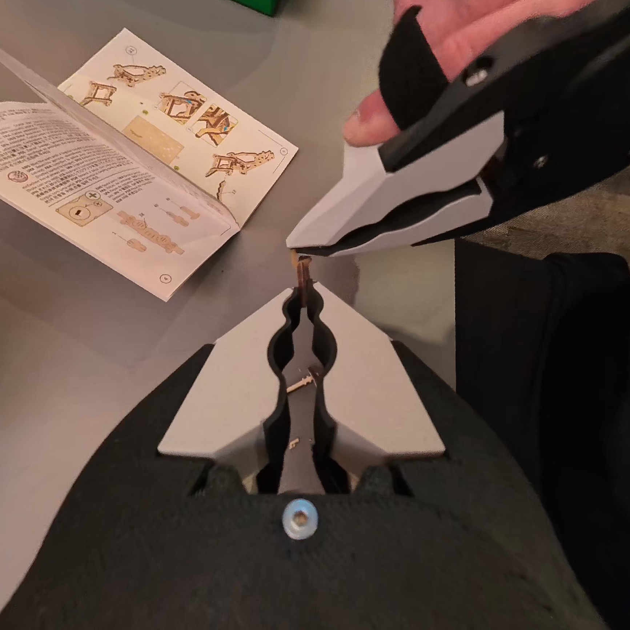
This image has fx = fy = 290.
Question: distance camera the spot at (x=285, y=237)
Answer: ~23.5 centimeters.

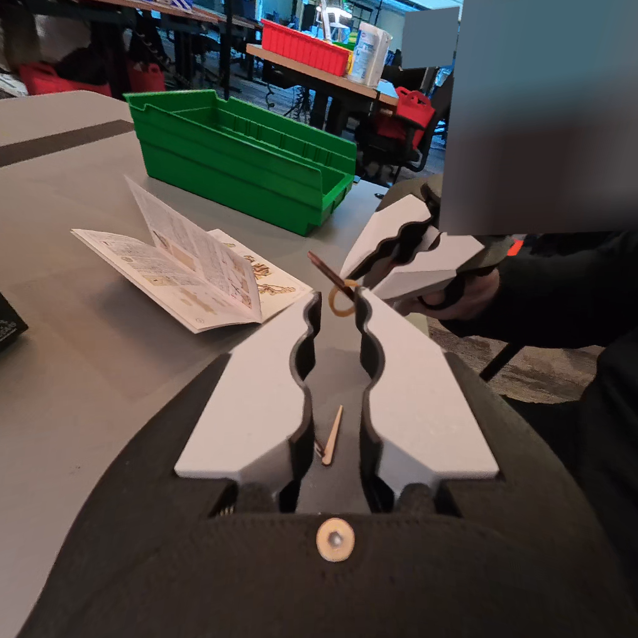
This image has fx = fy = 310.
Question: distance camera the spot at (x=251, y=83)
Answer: ~497.2 centimeters.

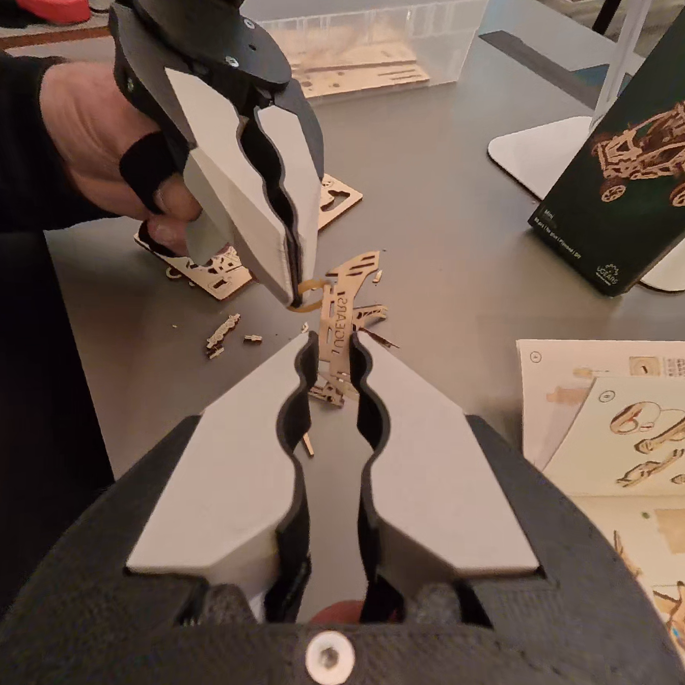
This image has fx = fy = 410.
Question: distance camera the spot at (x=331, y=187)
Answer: ~36.6 centimeters.

